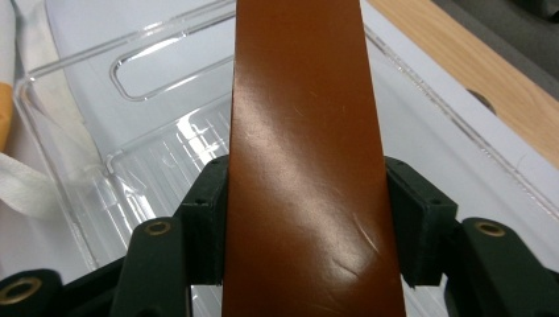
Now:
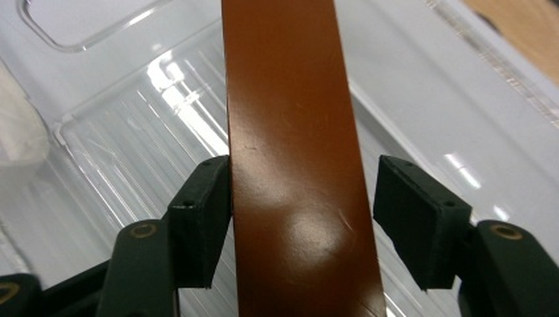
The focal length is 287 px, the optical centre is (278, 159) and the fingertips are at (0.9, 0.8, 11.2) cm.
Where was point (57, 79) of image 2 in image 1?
[116, 121]
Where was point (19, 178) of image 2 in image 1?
[71, 199]
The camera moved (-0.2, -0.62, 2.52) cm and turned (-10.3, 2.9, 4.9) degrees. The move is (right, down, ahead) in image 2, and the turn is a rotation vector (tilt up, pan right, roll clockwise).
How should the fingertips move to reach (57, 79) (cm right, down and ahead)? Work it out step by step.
Match in image 1: (116, 121)
Lens distortion: small
With the camera's turn undone = (116, 121) rotated by (10.3, -2.9, -4.9) degrees = (84, 80)
Parallax in x = 84 - 57 = 27 px
Pixels from centre = 84 - 278 = -194 px
Depth = (focal length · move right - pixels from centre · move ahead) / parallax = (287 · (-0.2) - (-194) · 2.52) / 27 = (-57.4 - (-488.88)) / 27 = 431.48 / 27 = 16.0 cm
Right of the camera ≈ -12.5 cm
Down from the camera ≈ -4.5 cm
Offset = (right, down, depth) - fingertips = (-12.5, -4.5, 16.0) - (0.9, 0.8, 11.2) = (-13.4, -5.3, 4.8) cm
Between the fingers? no
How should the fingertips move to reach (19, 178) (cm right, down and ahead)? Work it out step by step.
Match in image 1: (71, 199)
Lens distortion: small
With the camera's turn undone = (71, 199) rotated by (10.3, -2.9, -4.9) degrees = (53, 166)
Parallax in x = 53 - 19 = 34 px
Pixels from centre = 53 - 278 = -225 px
Depth = (focal length · move right - pixels from centre · move ahead) / parallax = (287 · (-0.2) - (-225) · 2.52) / 34 = (-57.4 - (-567)) / 34 = 509.6 / 34 = 15.0 cm
Right of the camera ≈ -13.7 cm
Down from the camera ≈ 1.0 cm
Offset = (right, down, depth) - fingertips = (-13.7, 1.0, 15.0) - (0.9, 0.8, 11.2) = (-14.6, 0.2, 3.8) cm
Between the fingers? no
